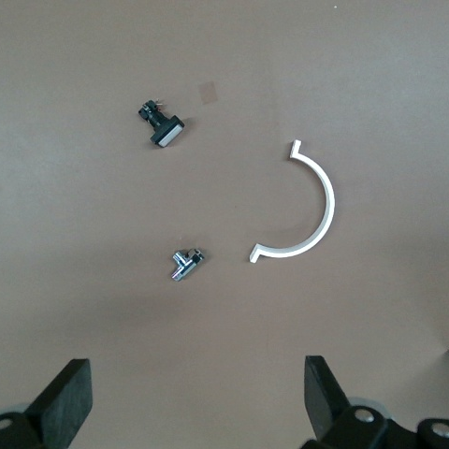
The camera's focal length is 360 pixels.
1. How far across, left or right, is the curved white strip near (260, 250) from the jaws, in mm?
Right 68 mm
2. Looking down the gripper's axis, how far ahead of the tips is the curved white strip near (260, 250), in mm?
Roughly 395 mm
